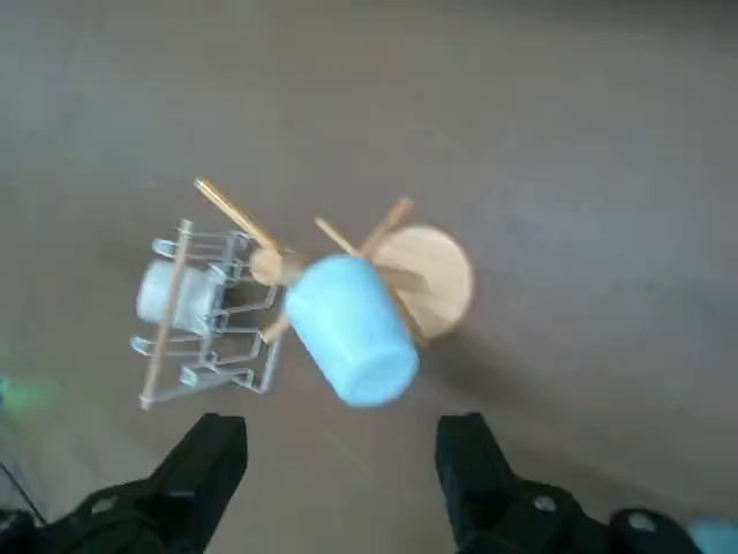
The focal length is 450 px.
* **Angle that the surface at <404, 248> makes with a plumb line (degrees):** 89°
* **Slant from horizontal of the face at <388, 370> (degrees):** 59°
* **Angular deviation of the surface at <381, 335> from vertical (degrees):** 32°
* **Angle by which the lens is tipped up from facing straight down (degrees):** 24°
